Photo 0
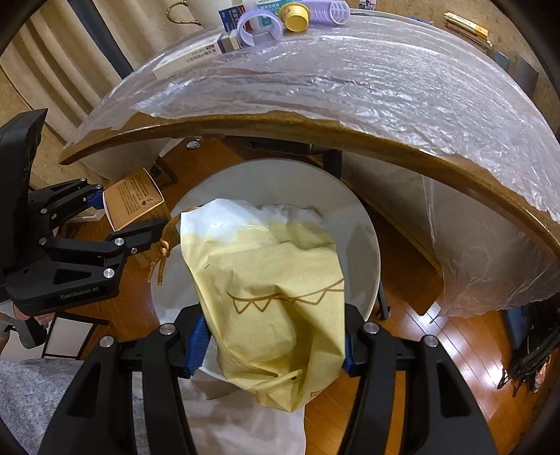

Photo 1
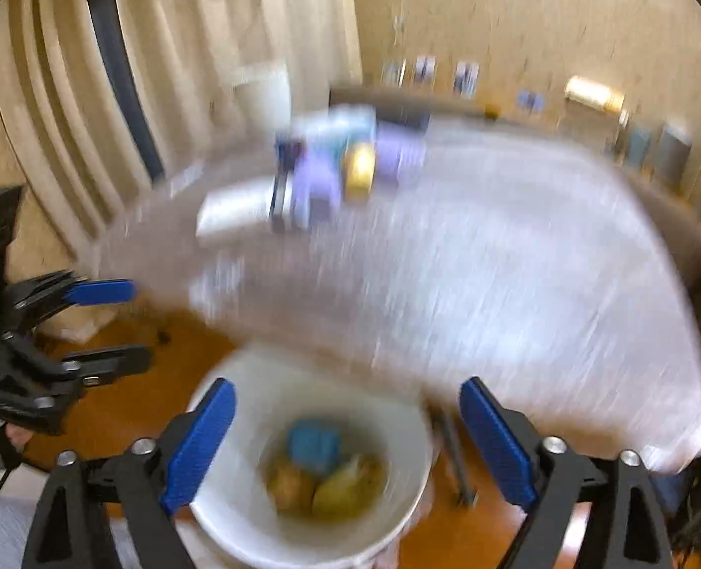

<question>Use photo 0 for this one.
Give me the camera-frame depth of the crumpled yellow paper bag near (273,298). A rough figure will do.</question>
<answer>approx. 71 mm</answer>
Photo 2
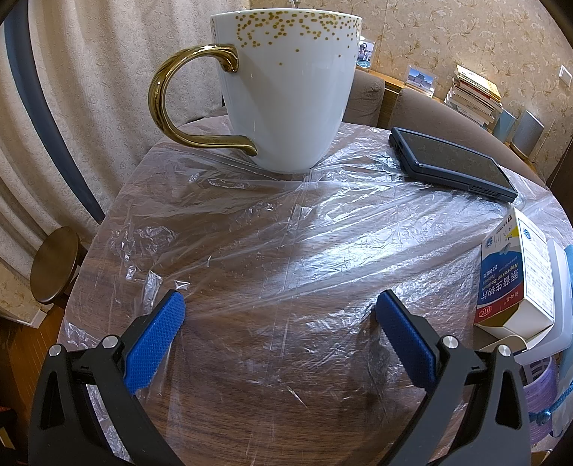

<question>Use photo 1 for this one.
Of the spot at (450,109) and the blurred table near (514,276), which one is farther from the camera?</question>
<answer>the spot at (450,109)</answer>
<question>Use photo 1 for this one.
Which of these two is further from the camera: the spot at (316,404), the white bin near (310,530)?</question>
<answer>the spot at (316,404)</answer>
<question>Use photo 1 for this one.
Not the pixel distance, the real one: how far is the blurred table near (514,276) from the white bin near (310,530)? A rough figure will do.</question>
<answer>approx. 397 mm</answer>
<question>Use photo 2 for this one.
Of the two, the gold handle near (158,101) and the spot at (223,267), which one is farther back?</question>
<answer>the spot at (223,267)</answer>
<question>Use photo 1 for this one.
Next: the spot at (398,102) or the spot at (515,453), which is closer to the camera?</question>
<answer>the spot at (515,453)</answer>
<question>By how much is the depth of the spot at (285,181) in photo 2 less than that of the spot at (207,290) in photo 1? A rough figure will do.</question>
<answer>50 mm</answer>
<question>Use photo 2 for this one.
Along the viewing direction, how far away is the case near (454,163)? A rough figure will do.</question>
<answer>approx. 173 mm</answer>
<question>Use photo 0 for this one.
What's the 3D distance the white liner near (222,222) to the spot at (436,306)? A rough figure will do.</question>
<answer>approx. 1015 mm</answer>
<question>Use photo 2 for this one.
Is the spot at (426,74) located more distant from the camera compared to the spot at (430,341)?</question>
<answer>yes</answer>
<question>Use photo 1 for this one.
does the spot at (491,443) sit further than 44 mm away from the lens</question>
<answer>yes</answer>
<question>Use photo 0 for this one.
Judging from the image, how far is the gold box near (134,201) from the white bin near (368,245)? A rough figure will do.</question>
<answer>approx. 222 mm</answer>
